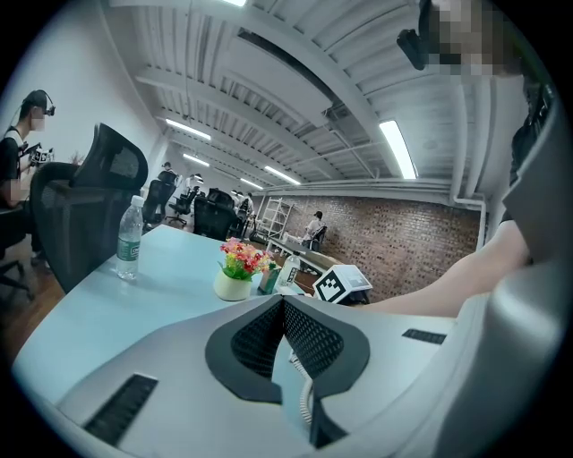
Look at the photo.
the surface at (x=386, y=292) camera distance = 86.1 in.
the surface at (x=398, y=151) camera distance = 50.0 in.
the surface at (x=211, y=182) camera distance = 184.5 in.
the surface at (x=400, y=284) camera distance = 80.0 in.
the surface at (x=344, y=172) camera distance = 136.9 in.
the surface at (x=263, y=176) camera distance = 207.4 in.
